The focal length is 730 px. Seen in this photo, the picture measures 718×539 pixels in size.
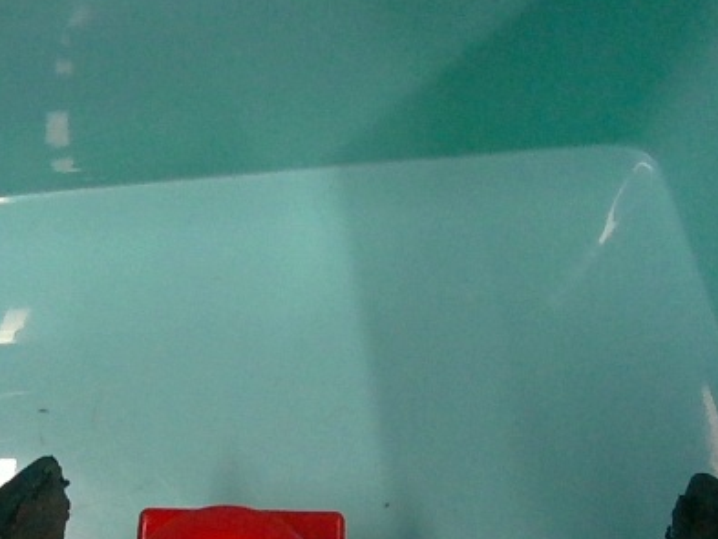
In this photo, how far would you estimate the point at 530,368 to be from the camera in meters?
0.161

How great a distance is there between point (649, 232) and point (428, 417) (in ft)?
0.229

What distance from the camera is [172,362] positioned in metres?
0.158

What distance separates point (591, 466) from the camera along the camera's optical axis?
0.151 m

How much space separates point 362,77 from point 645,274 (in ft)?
0.256

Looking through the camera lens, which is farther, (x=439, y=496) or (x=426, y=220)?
(x=426, y=220)

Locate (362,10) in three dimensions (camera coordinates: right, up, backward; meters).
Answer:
(0.000, 0.049, -0.143)

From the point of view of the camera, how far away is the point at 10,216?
0.172 metres

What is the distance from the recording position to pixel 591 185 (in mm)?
182

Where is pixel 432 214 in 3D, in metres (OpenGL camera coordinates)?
(0.017, 0.013, -0.177)

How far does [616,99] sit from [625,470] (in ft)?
0.271

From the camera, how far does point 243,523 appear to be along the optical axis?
0.088m

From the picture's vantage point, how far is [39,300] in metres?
0.163

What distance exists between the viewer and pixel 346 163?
0.180 m

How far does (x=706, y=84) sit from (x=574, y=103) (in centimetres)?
2.6

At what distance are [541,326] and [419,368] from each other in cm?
2.9

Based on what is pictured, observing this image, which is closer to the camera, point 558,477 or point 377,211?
point 558,477

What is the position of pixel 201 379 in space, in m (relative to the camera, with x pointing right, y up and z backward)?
(-0.034, -0.024, -0.156)

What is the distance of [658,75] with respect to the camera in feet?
0.547

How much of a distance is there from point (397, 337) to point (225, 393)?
4.0 centimetres
